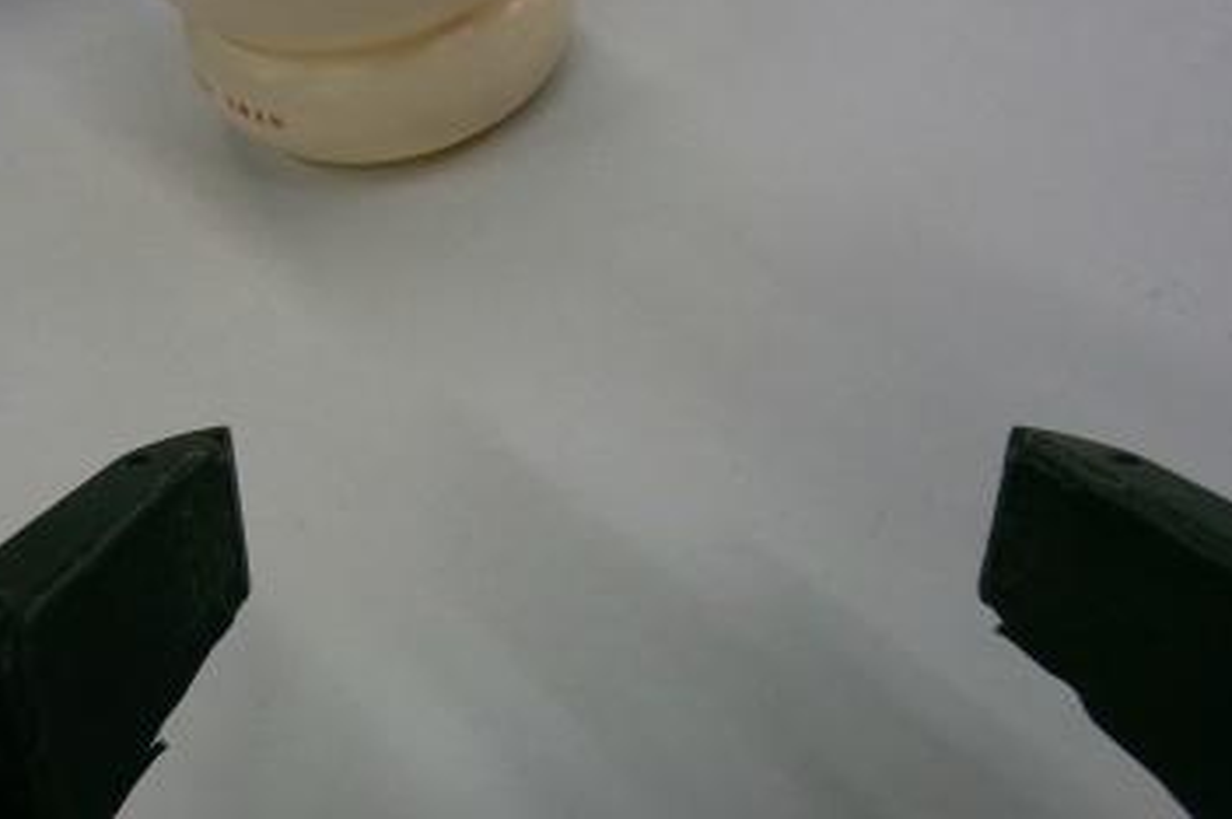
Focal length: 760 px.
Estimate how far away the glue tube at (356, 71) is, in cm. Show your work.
True size ≈ 8.6 cm
Endpoints: (194, 71), (547, 71)
Size in pixels = 547 − 194 = 353 px
Distance = focal length × true size / size in pixels = 760 × 8.6 / 353 = 18.5 cm
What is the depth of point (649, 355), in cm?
15.8
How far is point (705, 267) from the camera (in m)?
0.169
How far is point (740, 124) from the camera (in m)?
0.193
